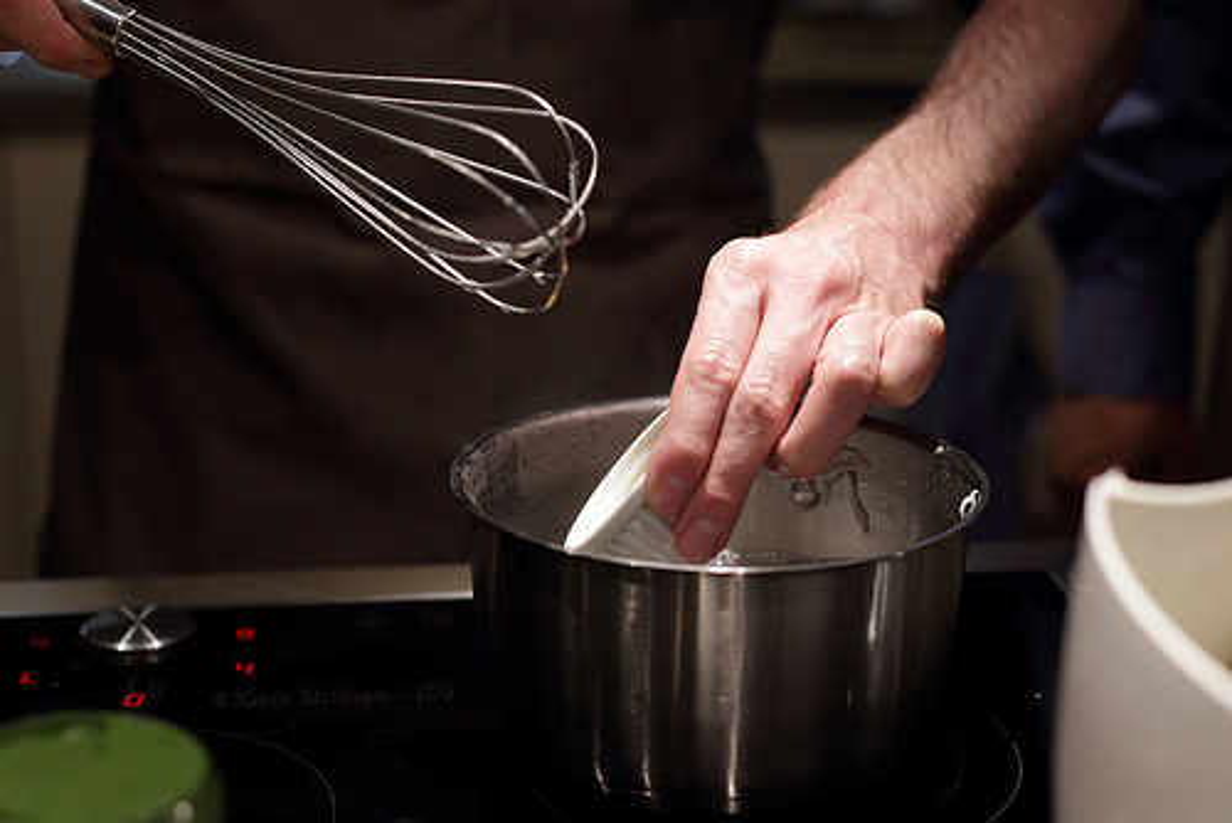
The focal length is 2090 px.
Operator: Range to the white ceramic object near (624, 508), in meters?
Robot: About 0.721 meters from the camera.
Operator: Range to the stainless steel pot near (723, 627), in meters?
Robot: About 0.642 meters from the camera.
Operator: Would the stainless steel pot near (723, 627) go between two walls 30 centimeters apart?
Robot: yep
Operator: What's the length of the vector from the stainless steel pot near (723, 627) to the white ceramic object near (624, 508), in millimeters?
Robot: Close to 90 millimeters.
